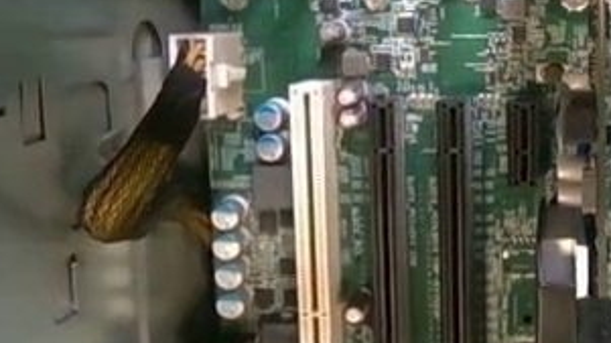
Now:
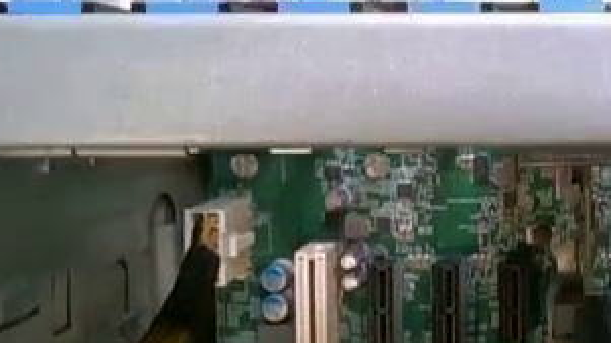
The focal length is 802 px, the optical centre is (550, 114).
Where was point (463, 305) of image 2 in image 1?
[470, 147]
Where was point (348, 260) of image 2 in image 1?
[346, 96]
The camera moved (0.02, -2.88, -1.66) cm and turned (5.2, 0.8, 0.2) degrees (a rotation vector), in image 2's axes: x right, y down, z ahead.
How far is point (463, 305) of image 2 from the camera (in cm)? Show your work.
Match in image 1: (470, 147)
Lens distortion: small
Corrected for the turn = (470, 147) rotated by (-5.2, -0.8, -0.2) degrees = (458, 221)
Disparity in y = 221 − 305 = -84 px
Pixels from centre = 221 − 114 = 107 px
Depth = (focal length × move down − pixels from centre × move ahead) / disparity = (802 × (-2.88) − 107 × (-1.66)) / (-84) = (-2309.76 − (-177.62)) / (-84) = -2132.14 / (-84) = 25.4 cm
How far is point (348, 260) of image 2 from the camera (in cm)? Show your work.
Match in image 1: (346, 96)
Lens distortion: small
Corrected for the turn = (346, 96) rotated by (-5.2, -0.8, -0.2) degrees = (334, 170)
Disparity in y = 170 − 260 = -90 px
Pixels from centre = 170 − 114 = 56 px
Depth = (focal length × move down − pixels from centre × move ahead) / disparity = (802 × (-2.88) − 56 × (-1.66)) / (-90) = (-2309.76 − (-92.96)) / (-90) = -2216.8 / (-90) = 24.6 cm
